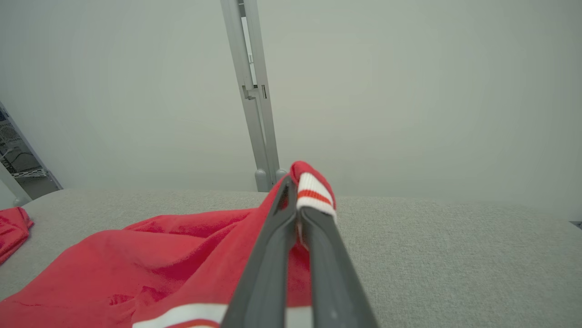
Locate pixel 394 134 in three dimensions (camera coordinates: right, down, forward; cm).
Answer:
(27.4, -7.5, 59.0)

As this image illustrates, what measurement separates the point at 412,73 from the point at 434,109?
0.354 ft

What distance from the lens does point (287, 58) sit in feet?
1.774

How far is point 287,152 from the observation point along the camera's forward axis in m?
0.684

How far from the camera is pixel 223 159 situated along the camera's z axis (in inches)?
28.90

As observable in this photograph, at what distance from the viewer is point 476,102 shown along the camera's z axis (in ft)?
1.688

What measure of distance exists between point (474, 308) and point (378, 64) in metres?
0.474

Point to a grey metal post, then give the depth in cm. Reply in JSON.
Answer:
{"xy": [255, 114], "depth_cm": 63.5}

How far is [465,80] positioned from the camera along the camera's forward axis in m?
0.496

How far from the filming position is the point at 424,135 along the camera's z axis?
22.67 inches

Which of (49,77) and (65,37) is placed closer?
(65,37)

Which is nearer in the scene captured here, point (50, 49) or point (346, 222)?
point (346, 222)

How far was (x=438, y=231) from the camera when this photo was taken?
12.25 inches

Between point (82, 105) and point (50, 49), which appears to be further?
point (82, 105)

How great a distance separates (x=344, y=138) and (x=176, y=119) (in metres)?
0.508

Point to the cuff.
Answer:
(314, 193)

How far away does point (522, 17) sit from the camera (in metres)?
0.419

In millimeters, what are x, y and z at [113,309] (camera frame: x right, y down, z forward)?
(-178, 147, 217)

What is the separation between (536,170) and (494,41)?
0.380 metres
